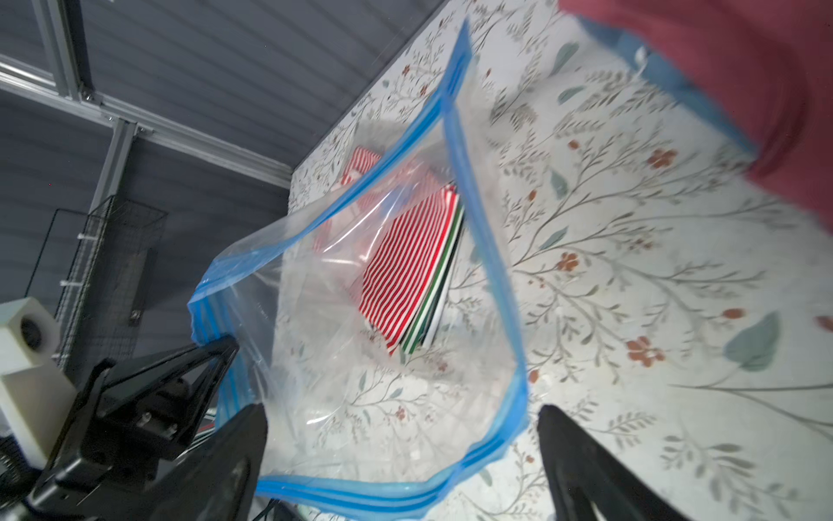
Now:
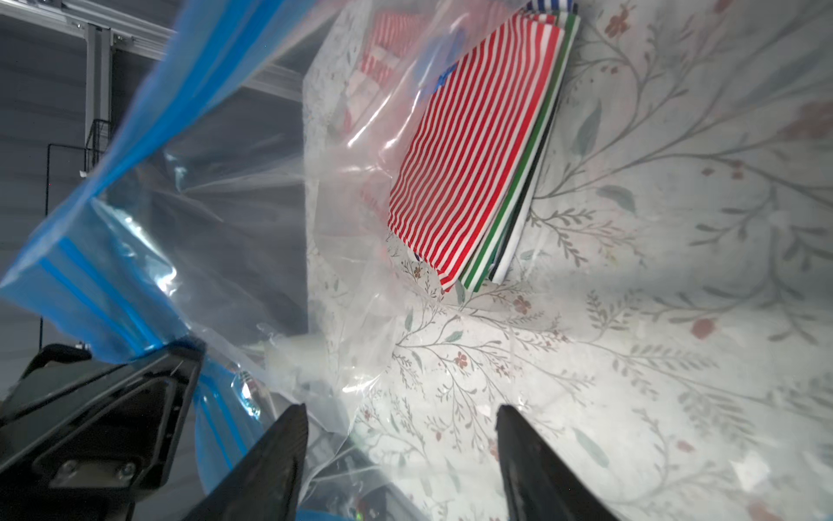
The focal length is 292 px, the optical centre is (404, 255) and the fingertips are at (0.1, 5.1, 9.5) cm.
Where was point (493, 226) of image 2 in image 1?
[422, 307]
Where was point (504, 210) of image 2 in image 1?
[429, 295]
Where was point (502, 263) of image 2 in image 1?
[429, 333]
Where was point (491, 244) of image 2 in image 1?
[421, 319]
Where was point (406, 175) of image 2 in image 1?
[369, 267]
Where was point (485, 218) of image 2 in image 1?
[417, 300]
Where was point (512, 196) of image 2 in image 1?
[434, 286]
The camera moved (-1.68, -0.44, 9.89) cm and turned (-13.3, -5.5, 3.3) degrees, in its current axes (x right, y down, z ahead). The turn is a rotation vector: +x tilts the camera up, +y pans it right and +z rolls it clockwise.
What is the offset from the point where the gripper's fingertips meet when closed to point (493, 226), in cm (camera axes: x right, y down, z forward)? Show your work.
Same point in image 1: (422, 307)
Lens distortion: small
Without the rotation = (422, 307) rotated by (13.3, 5.5, -3.3) degrees = (451, 237)
Parallax in x = 451 - 493 = -42 px
Pixels from centre = 451 - 404 = 47 px
Depth = (focal length * move right - pixels from centre * move ahead) / parallax = (292 * (-1.68) - 47 * 9.89) / (-42) = (-490.56 - 464.83) / (-42) = -955.39 / (-42) = 22.7 cm
Right of the camera ≈ 7.0 cm
Down from the camera ≈ -2.1 cm
From the fingertips = (right, down, depth) - fingertips = (7.0, -2.1, 22.7) - (0.1, 5.1, 9.5) = (6.9, -7.2, 13.2) cm
If I closed now, would that point be between the fingertips? no
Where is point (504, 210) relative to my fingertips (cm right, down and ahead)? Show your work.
Same point in image 1: (429, 295)
Lens distortion: small
Without the rotation = (429, 295) rotated by (13.3, 5.5, -3.3) degrees = (458, 225)
Parallax in x = 458 - 504 = -46 px
Pixels from centre = 458 - 404 = 54 px
Depth = (focal length * move right - pixels from centre * move ahead) / parallax = (292 * (-1.68) - 54 * 9.89) / (-46) = (-490.56 - 534.06) / (-46) = -1024.62 / (-46) = 22.3 cm
Right of the camera ≈ 7.6 cm
Down from the camera ≈ -3.2 cm
From the fingertips = (right, down, depth) - fingertips = (7.6, -3.2, 22.3) - (0.1, 5.1, 9.5) = (7.5, -8.3, 12.8) cm
If I closed now, would that point be between the fingertips? no
